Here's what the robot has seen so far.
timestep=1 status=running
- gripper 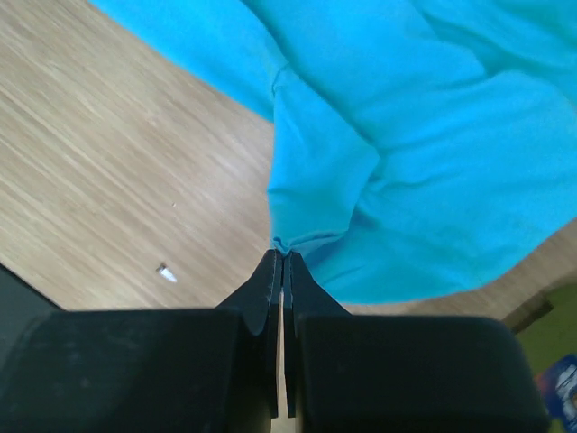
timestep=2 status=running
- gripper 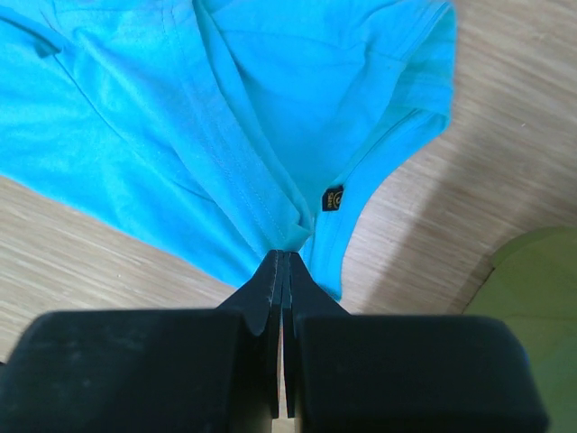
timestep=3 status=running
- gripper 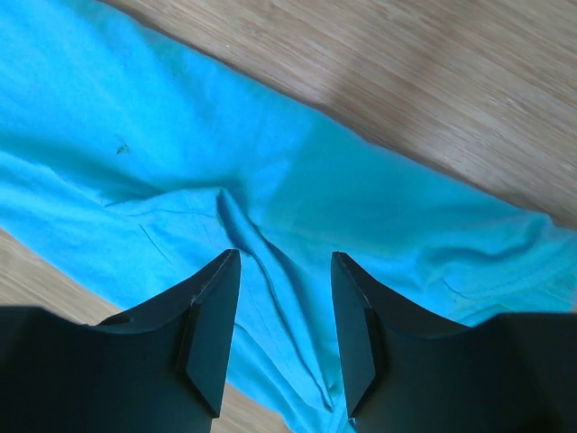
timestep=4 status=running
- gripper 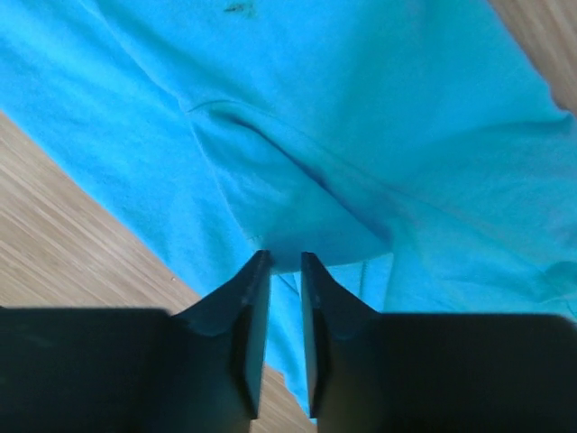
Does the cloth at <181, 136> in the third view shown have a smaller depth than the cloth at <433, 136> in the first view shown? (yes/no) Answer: Yes
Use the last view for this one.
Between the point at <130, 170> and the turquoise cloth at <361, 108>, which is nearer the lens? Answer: The turquoise cloth at <361, 108>
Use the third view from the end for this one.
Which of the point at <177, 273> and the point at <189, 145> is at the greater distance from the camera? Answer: The point at <177, 273>
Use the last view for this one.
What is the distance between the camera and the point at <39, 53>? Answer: Approximately 15.6cm
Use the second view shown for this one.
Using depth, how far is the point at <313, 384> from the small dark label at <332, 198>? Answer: Approximately 22.2cm
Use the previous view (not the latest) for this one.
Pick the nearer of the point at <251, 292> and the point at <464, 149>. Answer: The point at <464, 149>
